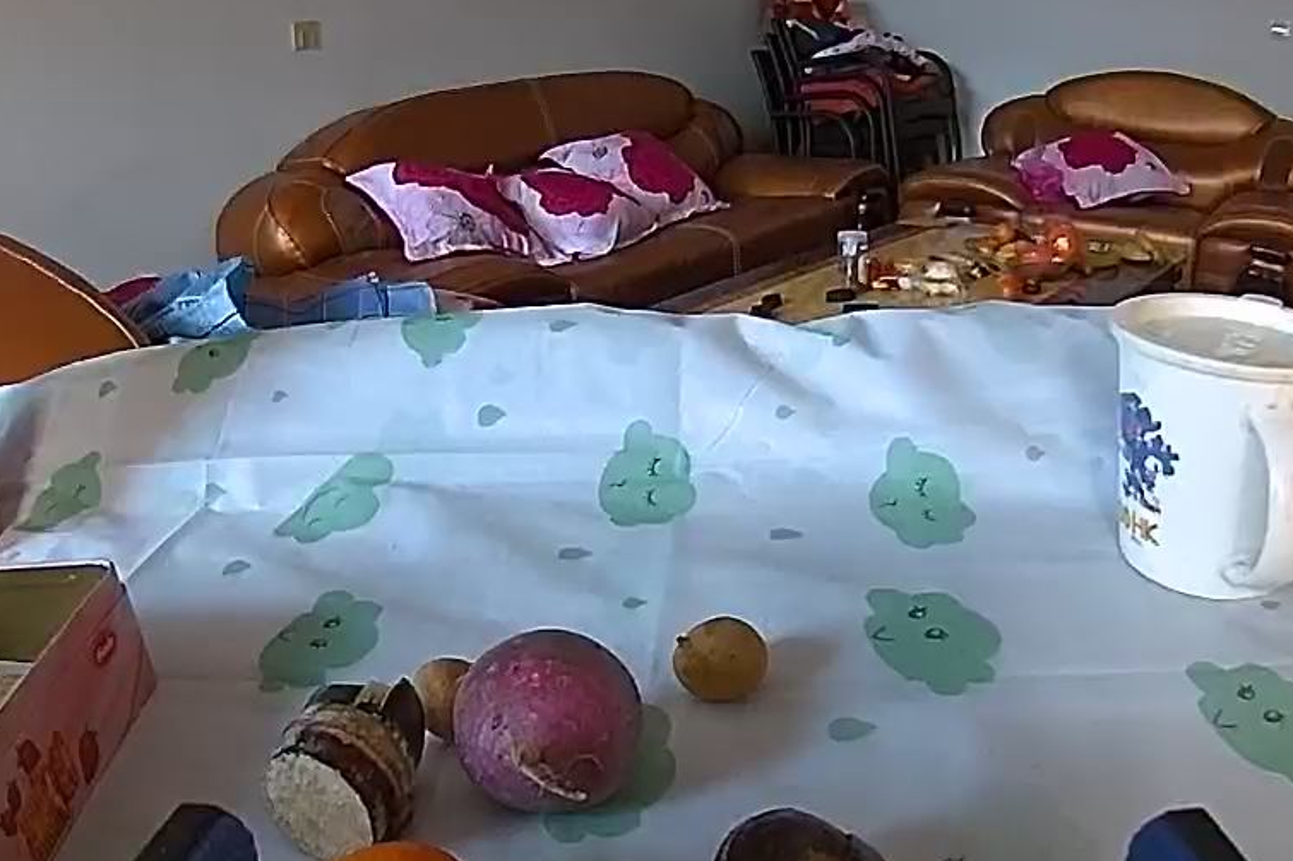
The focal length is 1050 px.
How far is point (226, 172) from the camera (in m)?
2.63
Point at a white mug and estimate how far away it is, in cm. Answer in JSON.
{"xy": [1232, 389], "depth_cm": 32.1}
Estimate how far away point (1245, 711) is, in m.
0.30
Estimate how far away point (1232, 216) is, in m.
2.92
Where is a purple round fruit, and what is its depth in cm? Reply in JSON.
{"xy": [547, 706], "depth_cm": 26.4}
